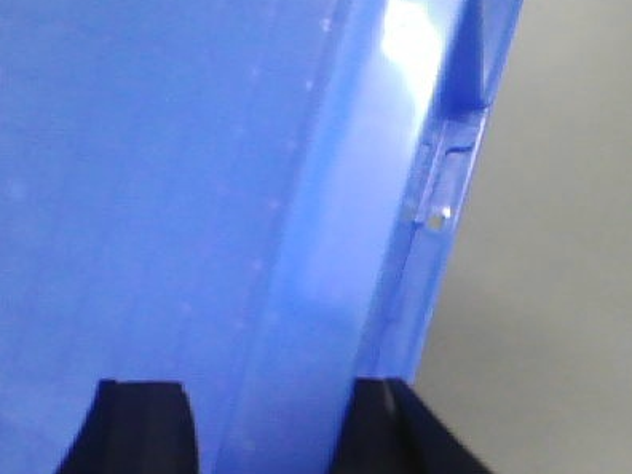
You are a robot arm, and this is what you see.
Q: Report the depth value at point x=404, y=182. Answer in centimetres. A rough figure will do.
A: The camera sees point x=404, y=182 at a depth of 10 cm.
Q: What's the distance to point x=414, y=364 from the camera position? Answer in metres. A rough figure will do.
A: Point x=414, y=364 lies at roughly 0.23 m from the camera.
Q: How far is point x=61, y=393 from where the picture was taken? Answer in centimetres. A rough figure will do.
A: Relative to the camera, point x=61, y=393 sits at a depth of 26 cm.
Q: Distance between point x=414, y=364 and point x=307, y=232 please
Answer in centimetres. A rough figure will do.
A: Going straight from point x=414, y=364 to point x=307, y=232 covers 13 cm.
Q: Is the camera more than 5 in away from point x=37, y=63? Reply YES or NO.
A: YES.
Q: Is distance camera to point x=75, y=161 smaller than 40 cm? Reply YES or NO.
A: YES.
